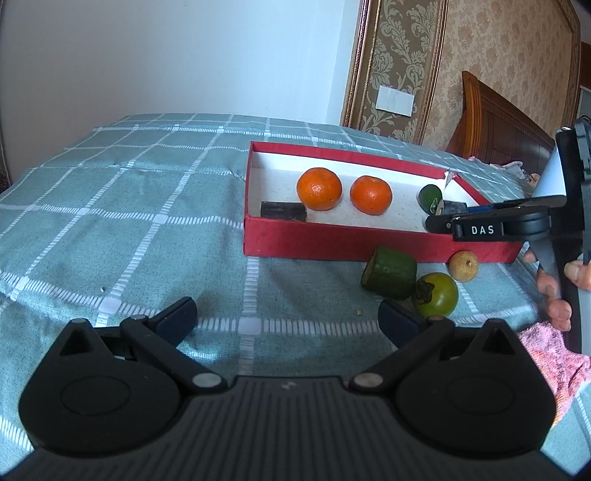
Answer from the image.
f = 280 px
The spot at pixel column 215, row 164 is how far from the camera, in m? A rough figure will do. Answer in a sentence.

The spot at pixel column 215, row 164 appears at a camera distance of 0.34 metres.

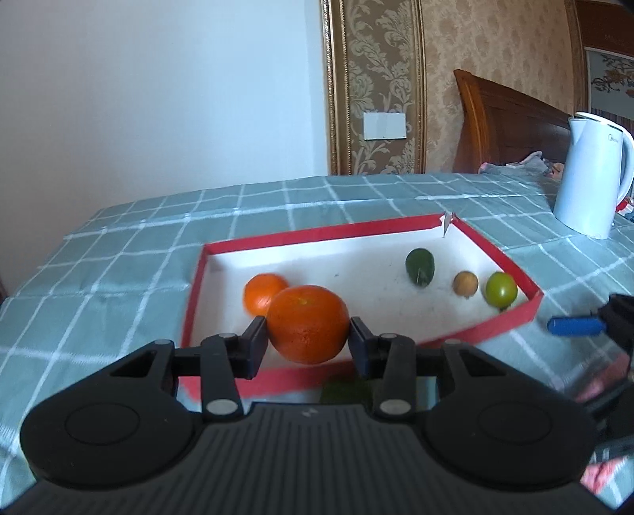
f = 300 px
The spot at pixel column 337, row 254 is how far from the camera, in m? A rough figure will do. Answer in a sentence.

The spot at pixel column 337, row 254 appears at a camera distance of 0.34 metres.

